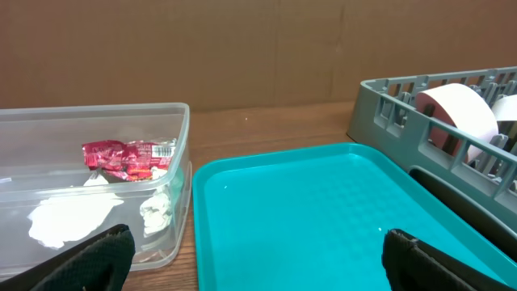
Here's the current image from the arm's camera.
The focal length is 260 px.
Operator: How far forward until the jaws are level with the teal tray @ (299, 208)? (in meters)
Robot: 0.197
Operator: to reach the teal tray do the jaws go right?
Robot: yes
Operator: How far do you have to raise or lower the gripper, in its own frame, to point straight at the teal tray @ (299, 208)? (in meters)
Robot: down: 0.148
